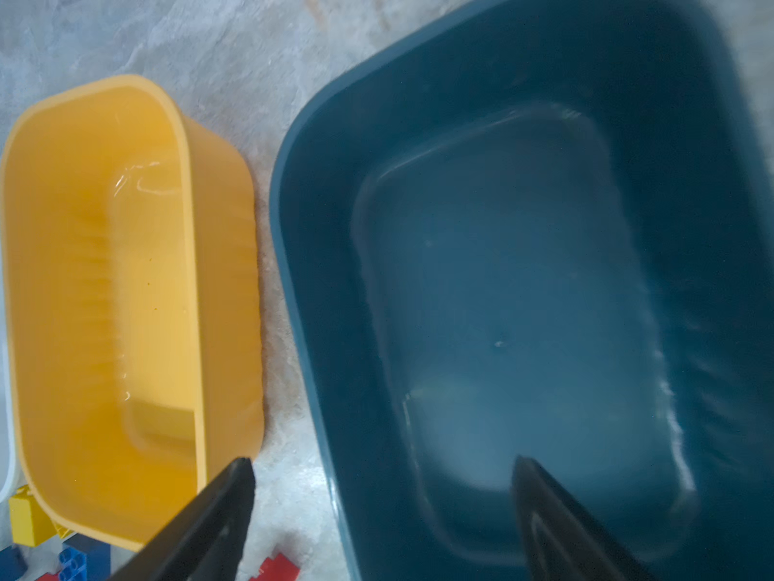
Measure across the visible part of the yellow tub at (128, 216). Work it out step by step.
Physical size ≈ 16.5 cm
Opposite edges: (7, 319), (258, 306)
Size in the image = √((258 − 7)² + (319 − 306)²) = 251 px
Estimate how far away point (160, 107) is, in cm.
16.9
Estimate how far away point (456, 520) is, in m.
0.188
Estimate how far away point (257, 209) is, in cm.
22.6
